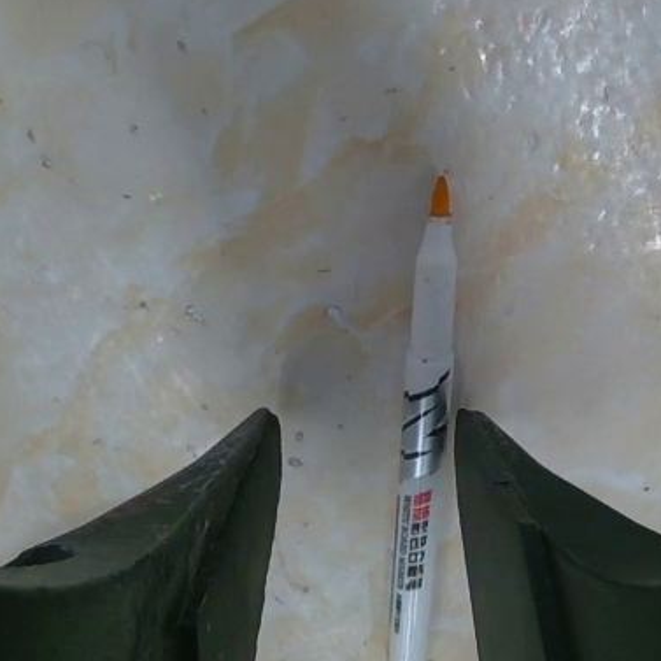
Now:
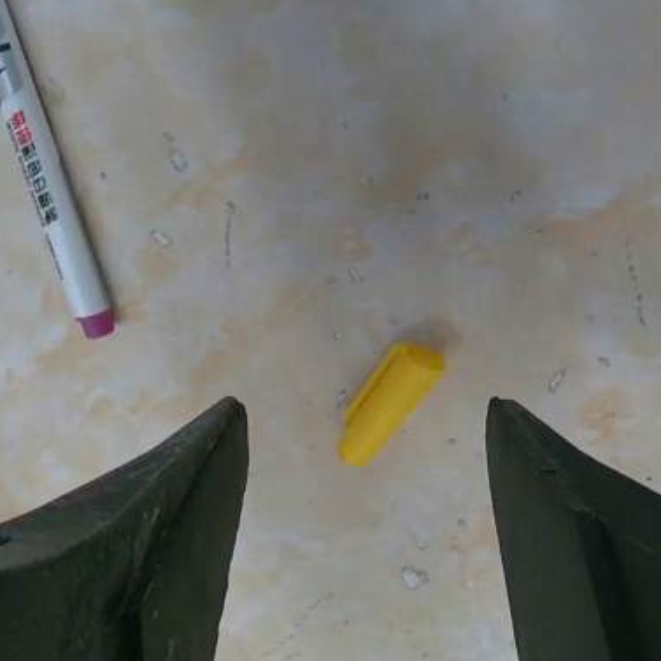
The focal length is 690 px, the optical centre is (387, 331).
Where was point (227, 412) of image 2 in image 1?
on the gripper
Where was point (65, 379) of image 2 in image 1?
out of view
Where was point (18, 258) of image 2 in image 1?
out of view
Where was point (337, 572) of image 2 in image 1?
out of view
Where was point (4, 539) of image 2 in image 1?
on the gripper
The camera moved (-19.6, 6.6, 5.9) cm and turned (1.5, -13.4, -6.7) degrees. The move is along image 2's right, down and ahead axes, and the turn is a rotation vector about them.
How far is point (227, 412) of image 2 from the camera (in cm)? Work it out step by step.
Same point in image 1: it moves with the camera, so can't triangulate
Depth ≈ 13.9 cm
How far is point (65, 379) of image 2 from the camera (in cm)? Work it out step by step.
Same point in image 1: out of view, so can't triangulate
Depth ≈ 22.7 cm
